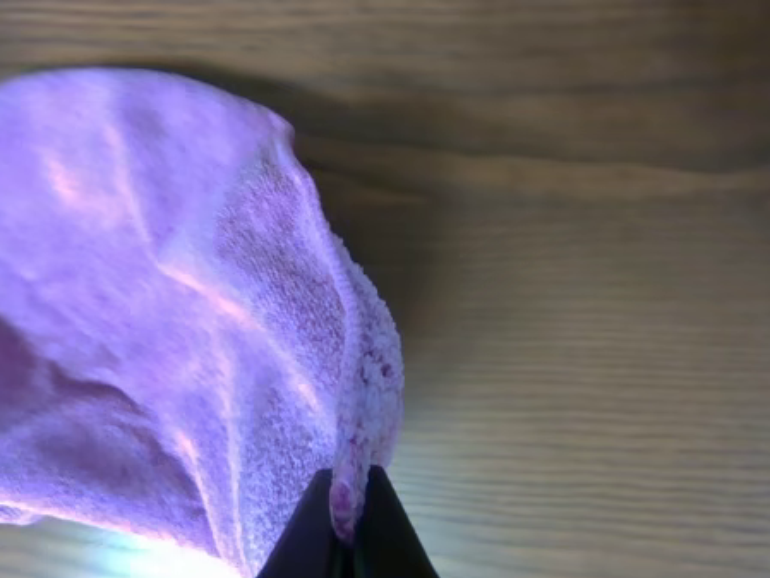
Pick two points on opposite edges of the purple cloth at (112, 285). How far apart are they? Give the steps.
Actual span ≈ 19.5 cm
Endpoints: (77, 521), (144, 71)
Apparent span = √((144 − 77)² + (521 − 71)²) = 455 px
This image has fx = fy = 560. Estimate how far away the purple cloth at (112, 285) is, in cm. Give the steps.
Depth = focal length × actual span / apparent span = 560 × 19.5 / 455 = 24.0 cm
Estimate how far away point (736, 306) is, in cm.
22.6
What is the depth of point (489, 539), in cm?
23.8
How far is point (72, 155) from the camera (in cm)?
23.9
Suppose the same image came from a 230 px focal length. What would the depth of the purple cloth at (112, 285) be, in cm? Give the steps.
Depth = focal length × actual span / apparent span = 230 × 19.5 / 455 = 9.9 cm
